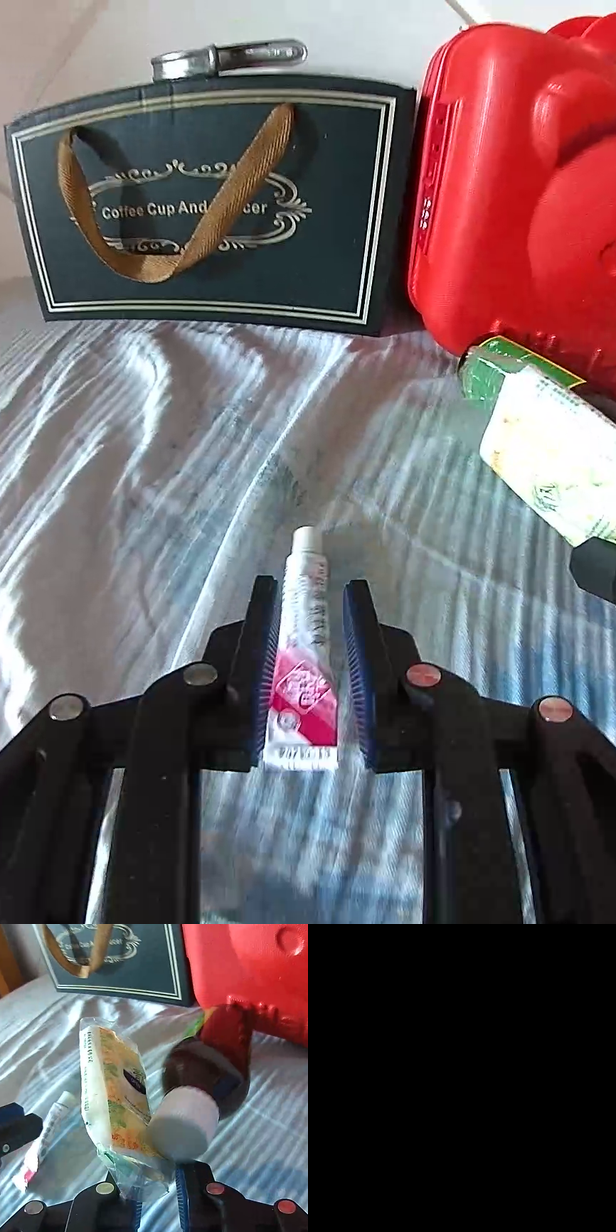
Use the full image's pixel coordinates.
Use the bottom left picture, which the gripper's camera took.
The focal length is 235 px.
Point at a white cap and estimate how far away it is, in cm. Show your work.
Location: (183, 1122)
Edge pixels: (166, 1158), (201, 1091)
Span in the image = sqrt((201 - 166)^2 + (1158 - 1091)^2) = 76 px
Physical span ≈ 3.3 cm
Depth = focal length * physical span / span in the image = 235 * 3.3 / 76 = 10.2 cm
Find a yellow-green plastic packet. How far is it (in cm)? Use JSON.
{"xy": [113, 1096], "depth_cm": 9.9}
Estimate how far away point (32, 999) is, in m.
0.426
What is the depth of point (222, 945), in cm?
16.4
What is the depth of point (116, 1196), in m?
0.078
